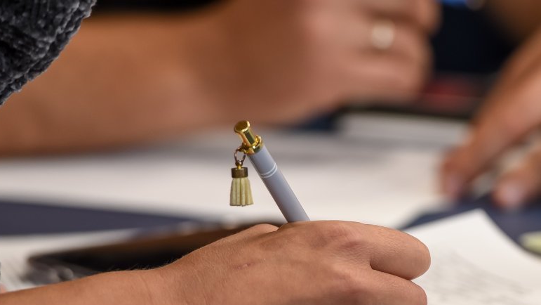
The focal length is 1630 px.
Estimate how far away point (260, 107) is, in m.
1.390
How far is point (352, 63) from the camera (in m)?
1.390
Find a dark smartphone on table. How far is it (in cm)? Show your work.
Position in the image: (129, 253)
Edges: (29, 275), (282, 221)
Apparent span = √((282 - 29)² + (275 - 221)²) = 259 px
Real span ≈ 15.1 cm
Distance = focal length · real span / apparent span = 1630 · 15.1 / 259 = 95.0 cm
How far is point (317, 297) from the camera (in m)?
0.778
